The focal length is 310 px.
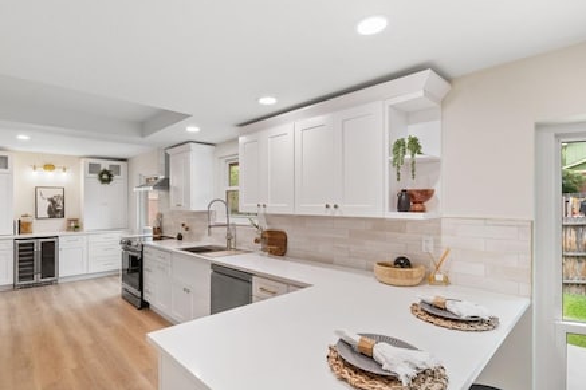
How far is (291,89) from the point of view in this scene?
2.40m

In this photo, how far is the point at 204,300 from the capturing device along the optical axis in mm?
3140

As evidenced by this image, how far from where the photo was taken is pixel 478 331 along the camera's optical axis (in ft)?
4.79

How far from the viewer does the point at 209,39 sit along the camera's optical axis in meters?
1.64

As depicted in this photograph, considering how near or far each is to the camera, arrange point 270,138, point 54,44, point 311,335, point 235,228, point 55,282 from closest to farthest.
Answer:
point 311,335 < point 54,44 < point 270,138 < point 235,228 < point 55,282

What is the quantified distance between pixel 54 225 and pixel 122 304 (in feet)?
9.20

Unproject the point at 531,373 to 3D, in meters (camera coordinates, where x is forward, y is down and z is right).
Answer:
(1.91, 1.02, 1.34)

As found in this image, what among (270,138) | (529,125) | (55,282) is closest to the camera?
(529,125)

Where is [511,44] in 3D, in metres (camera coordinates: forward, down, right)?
(1.81, -0.82, 1.17)

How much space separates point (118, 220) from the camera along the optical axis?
633cm

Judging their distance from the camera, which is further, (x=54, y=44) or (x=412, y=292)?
(x=412, y=292)

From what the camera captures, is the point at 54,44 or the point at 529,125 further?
the point at 529,125

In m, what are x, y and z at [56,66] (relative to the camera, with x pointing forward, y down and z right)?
(1.86, -0.82, -1.51)

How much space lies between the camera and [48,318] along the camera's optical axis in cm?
370

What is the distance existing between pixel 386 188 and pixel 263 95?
1206 millimetres

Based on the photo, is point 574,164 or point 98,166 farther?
point 98,166

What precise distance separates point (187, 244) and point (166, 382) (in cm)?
317

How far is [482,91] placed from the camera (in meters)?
2.12

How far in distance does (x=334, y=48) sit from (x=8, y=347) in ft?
13.3

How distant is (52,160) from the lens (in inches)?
226

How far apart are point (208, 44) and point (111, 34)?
495 millimetres

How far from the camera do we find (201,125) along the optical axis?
338cm

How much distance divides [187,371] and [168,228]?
14.8 feet
